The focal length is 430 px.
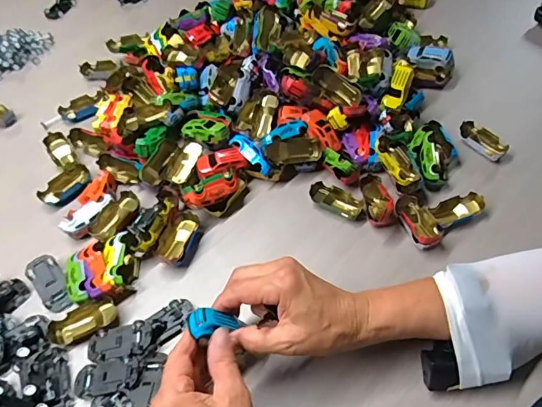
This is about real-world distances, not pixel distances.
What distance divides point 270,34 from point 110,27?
1.039ft

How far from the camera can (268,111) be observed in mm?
567

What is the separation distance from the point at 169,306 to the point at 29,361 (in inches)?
5.48

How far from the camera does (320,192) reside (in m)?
0.517

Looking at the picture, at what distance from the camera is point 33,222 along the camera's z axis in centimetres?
53.0

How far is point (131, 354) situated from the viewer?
409 mm

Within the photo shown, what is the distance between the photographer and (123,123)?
57.9cm

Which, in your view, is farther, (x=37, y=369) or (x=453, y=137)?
(x=453, y=137)

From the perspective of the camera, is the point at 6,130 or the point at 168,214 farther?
the point at 6,130

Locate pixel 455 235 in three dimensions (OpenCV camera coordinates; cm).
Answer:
(20.5, 3.5, 46.2)

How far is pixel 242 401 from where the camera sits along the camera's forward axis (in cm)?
30.5

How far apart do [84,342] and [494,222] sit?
17.75 inches

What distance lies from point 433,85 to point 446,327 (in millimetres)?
376

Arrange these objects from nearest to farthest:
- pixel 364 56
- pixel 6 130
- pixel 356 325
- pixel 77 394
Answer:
pixel 356 325 < pixel 77 394 < pixel 364 56 < pixel 6 130

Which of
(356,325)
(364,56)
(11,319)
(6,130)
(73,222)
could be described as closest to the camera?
(356,325)

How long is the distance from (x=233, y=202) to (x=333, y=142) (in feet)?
0.461

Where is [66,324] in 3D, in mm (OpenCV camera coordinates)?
(-202, 121, 444)

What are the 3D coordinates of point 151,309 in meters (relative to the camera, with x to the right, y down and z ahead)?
(-0.121, 0.109, 0.449)

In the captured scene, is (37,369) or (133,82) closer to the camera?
(37,369)

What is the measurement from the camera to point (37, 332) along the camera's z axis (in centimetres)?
43.6

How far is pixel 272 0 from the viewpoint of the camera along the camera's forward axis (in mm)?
658

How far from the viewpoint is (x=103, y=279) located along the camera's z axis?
448mm

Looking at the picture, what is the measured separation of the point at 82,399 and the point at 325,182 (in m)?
0.335
